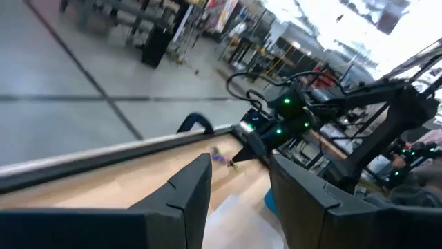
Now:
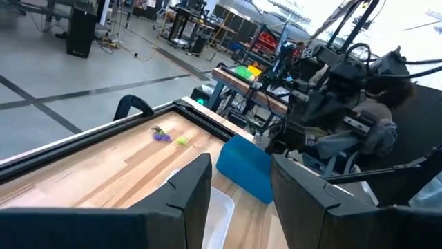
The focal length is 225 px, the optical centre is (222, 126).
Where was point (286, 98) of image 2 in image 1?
[340, 142]
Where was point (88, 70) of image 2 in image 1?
[154, 79]
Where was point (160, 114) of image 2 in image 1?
[219, 135]
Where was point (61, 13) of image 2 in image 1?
[144, 28]
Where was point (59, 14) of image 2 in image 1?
[142, 29]
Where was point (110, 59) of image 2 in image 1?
[174, 73]
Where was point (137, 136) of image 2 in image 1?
[197, 152]
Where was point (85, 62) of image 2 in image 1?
[153, 72]
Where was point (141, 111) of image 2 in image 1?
[204, 129]
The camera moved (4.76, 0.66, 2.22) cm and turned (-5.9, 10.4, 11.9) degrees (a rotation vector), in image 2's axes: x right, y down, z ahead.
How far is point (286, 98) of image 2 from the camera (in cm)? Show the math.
Match in image 1: (340, 142)
Lens distortion: small
Without the rotation = (340, 142) rotated by (5.9, -10.4, -11.9) degrees = (291, 100)
Disparity in x = 291 − 286 = 5 px, too small to triangulate
Estimated depth ≈ 186.7 cm
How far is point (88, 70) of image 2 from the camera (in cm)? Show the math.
Match in image 1: (154, 79)
Lens distortion: small
Without the rotation = (154, 79) rotated by (5.9, -10.4, -11.9) degrees = (92, 71)
Disparity in x = 92 − 88 = 4 px, too small to triangulate
Estimated depth ≈ 267.5 cm
